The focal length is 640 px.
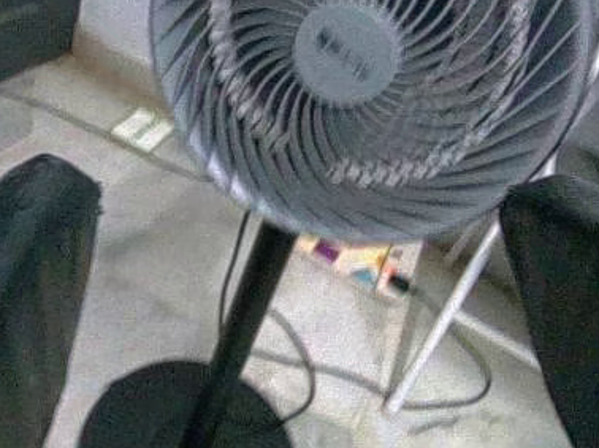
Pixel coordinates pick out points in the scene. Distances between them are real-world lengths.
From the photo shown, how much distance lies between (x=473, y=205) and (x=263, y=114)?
0.142m

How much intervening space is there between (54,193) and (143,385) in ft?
2.874

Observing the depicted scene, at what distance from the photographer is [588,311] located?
0.271ft

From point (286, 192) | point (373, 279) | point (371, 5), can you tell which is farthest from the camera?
point (373, 279)

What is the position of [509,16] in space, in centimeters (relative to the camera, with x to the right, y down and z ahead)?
(11.5, -11.4, 35.6)

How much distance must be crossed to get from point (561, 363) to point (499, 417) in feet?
3.520

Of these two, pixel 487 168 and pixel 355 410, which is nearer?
pixel 487 168

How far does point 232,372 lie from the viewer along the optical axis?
736 mm

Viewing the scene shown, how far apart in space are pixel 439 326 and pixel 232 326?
1.349 ft

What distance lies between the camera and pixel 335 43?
371 millimetres

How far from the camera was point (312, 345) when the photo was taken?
1.069 metres

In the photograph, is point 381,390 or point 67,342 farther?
point 381,390

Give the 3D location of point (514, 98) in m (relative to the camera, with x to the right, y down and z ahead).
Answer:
(0.122, -0.072, 0.376)

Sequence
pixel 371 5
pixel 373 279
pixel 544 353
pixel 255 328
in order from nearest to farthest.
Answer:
pixel 544 353, pixel 371 5, pixel 255 328, pixel 373 279

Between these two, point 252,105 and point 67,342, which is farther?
point 252,105

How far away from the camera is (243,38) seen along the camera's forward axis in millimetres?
399

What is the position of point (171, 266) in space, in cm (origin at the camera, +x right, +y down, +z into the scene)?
(-21.6, 7.2, 108.8)

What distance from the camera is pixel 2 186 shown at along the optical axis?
8.1 centimetres

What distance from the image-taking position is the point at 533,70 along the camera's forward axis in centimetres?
36.6

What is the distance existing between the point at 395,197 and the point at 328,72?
0.093 m

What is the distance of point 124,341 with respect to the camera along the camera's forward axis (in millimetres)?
963

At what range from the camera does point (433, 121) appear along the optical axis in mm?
392

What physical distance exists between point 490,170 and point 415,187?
0.149 ft
